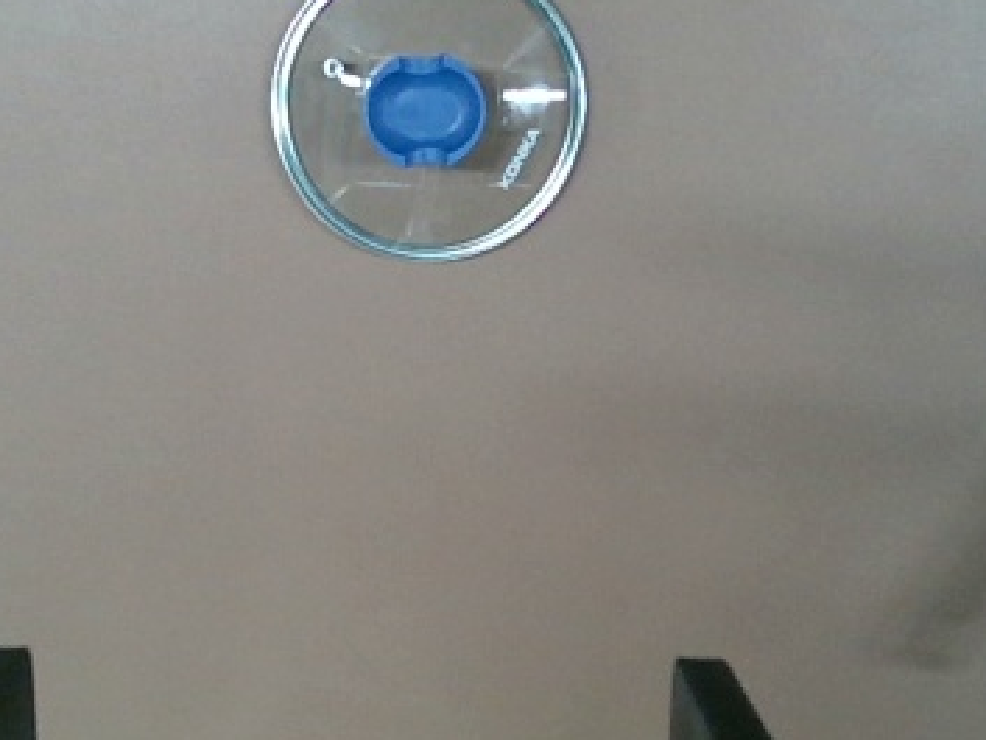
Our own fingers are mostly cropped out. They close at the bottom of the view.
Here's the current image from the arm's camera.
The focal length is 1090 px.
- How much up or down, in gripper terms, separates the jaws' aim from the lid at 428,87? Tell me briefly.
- Approximately 0.141m up.
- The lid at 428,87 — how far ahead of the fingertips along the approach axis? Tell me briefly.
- Still 0.397m.
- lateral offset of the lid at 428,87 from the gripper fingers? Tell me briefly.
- Roughly 0.013m to the right for the lid at 428,87.
